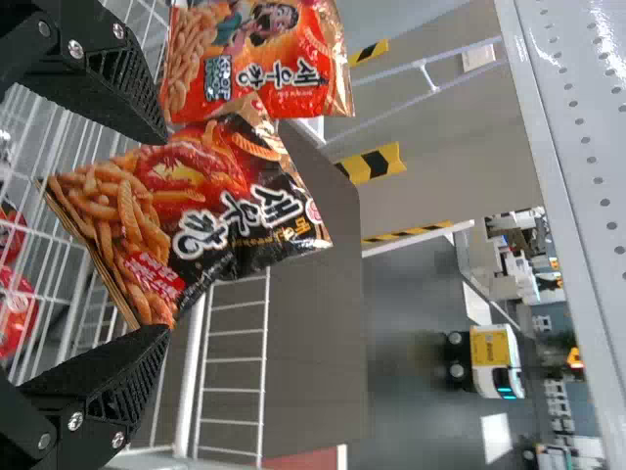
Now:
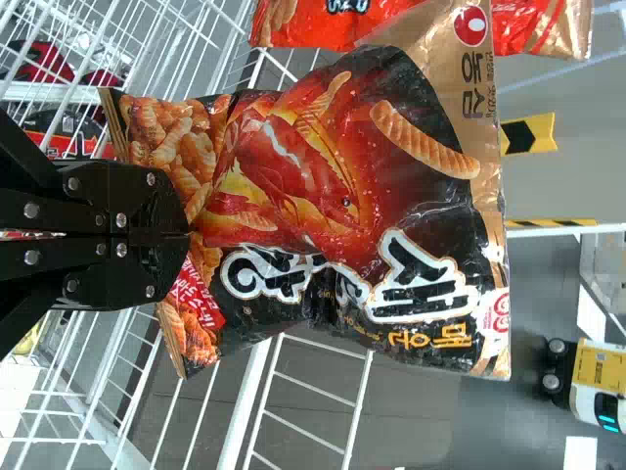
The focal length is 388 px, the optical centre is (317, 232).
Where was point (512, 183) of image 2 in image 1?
[381, 202]
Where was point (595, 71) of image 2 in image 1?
[419, 108]
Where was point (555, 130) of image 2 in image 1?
[400, 155]
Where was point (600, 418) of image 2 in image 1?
[499, 391]
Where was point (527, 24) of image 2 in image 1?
[320, 100]
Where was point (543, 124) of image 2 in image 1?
[391, 152]
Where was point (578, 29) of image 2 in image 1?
[347, 101]
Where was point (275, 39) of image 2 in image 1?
[173, 118]
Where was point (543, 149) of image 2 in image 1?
[396, 170]
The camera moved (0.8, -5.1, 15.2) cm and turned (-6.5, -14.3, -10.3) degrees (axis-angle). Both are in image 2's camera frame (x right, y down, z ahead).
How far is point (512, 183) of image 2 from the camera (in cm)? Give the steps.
Match in image 1: (381, 202)
Lens distortion: small
With the camera's turn undone = (381, 202) rotated by (6.5, 14.3, 10.3) degrees = (497, 175)
Disparity in x = 497 - 512 = -15 px
Pixels from centre = 497 - 317 = 180 px
Depth = (focal length * move right - pixels from centre * move ahead) / disparity = (388 * 0.8 - 180 * 15.2) / (-15) = (310.4 - 2736) / (-15) = -2425.6 / (-15) = 161.7 cm
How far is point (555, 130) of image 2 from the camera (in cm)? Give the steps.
Match in image 1: (400, 155)
Lens distortion: small
With the camera's turn undone = (400, 155) rotated by (6.5, 14.3, 10.3) degrees = (532, 126)
Disparity in x = 532 - 555 = -23 px
Pixels from centre = 532 - 317 = 215 px
Depth = (focal length * move right - pixels from centre * move ahead) / disparity = (388 * 0.8 - 215 * 15.2) / (-23) = (310.4 - 3268) / (-23) = -2957.6 / (-23) = 128.6 cm
